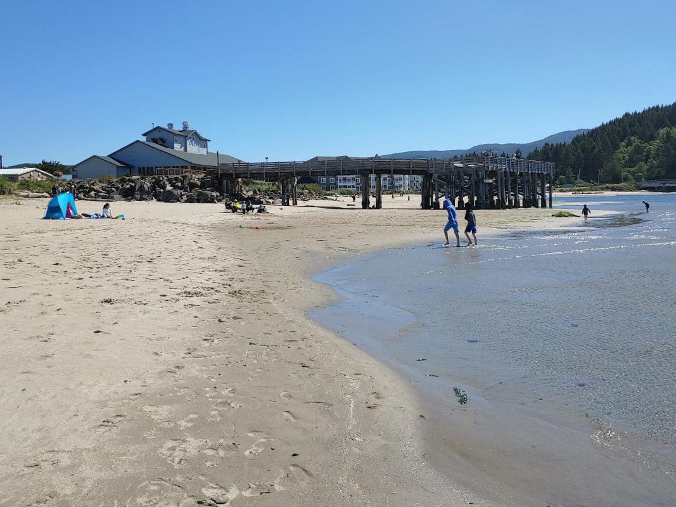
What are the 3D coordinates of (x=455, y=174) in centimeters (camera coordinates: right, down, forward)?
(1001, -671, 4382)

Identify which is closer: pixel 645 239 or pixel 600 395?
pixel 600 395

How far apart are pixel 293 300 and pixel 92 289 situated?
3.47 m

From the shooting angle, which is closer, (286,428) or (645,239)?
(286,428)

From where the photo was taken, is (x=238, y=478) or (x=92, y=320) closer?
(x=238, y=478)

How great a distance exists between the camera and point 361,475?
3497 mm

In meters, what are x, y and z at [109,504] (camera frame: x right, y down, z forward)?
(-1.31, 1.44, 2.93)

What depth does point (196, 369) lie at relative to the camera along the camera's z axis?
5.29 m

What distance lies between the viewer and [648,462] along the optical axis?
395 cm

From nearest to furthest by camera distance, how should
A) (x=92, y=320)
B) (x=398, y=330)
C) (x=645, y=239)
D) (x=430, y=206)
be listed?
1. (x=92, y=320)
2. (x=398, y=330)
3. (x=645, y=239)
4. (x=430, y=206)

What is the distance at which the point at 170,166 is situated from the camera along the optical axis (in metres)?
56.5

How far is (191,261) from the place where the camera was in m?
12.7

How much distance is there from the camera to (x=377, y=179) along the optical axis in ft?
147

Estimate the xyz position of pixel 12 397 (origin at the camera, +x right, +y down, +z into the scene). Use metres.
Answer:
(-2.71, 1.20, 4.23)

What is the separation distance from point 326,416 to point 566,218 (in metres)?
35.1

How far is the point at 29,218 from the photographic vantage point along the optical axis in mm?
20234

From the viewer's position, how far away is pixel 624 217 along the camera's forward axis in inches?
1508

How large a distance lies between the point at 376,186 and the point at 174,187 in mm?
17133

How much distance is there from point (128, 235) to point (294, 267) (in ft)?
20.2

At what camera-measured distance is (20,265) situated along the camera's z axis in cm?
984

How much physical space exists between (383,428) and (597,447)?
5.67ft

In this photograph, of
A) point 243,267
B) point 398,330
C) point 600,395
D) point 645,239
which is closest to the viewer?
point 600,395

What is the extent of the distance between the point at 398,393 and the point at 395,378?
48 centimetres
